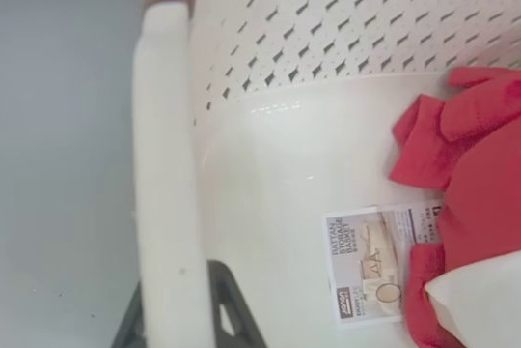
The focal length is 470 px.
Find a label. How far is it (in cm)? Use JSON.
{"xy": [371, 234], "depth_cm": 25.9}
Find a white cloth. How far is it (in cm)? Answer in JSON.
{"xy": [517, 302], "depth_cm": 20.1}
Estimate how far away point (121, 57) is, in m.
0.255
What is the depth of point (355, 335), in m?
0.255
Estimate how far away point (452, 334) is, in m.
0.230
